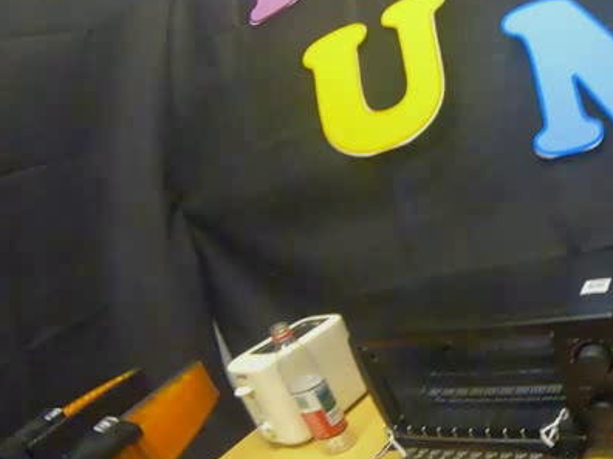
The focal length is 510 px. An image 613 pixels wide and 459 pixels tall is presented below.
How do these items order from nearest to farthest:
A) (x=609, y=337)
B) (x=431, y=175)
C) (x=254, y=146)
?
(x=609, y=337)
(x=431, y=175)
(x=254, y=146)

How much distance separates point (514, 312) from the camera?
19.36 inches

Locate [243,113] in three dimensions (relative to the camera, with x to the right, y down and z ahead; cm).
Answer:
(-17.2, -30.3, 116.5)

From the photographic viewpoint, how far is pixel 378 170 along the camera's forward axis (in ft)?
2.982

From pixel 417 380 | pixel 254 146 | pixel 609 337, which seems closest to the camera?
pixel 609 337

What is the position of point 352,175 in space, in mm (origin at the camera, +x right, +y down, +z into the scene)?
(84, -115, 957)

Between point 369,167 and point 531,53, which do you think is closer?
point 531,53

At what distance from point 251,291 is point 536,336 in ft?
2.766

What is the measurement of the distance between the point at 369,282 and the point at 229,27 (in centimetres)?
83.5

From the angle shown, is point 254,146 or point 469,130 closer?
point 469,130

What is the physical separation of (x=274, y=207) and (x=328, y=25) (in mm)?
445

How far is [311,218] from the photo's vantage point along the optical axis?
1048mm

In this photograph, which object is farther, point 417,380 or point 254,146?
point 254,146

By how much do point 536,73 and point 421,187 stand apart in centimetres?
29.4

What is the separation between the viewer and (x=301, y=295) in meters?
1.105

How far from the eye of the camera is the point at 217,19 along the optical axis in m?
1.260

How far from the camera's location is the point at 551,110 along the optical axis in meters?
0.654

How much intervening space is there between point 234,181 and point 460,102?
1.986ft

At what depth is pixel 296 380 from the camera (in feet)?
2.273

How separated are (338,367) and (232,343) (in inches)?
21.38

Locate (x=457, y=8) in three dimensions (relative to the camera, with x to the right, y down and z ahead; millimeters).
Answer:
(202, -427, 748)

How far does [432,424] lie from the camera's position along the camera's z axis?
54.2 centimetres

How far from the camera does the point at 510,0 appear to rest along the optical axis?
0.677 m
